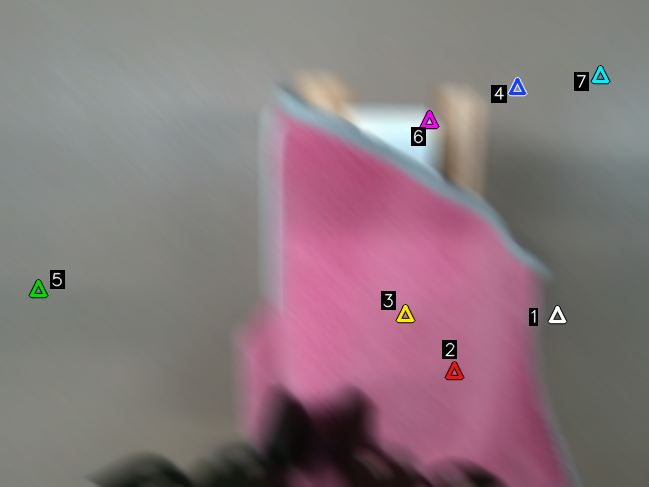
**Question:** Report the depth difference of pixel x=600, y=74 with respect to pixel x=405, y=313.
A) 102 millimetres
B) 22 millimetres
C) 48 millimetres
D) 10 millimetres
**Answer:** A

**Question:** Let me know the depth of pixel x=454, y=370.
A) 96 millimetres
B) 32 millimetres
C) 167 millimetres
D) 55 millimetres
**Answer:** C

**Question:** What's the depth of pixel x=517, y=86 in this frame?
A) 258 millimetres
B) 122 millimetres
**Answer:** A

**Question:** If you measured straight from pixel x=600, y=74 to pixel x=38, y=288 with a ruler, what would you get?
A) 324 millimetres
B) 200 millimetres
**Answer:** A

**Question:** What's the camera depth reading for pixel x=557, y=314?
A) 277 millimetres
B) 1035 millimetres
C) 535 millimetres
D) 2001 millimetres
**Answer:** A

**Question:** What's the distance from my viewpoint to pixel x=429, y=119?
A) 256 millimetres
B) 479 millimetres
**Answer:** A

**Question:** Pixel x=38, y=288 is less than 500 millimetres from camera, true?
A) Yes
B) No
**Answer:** A

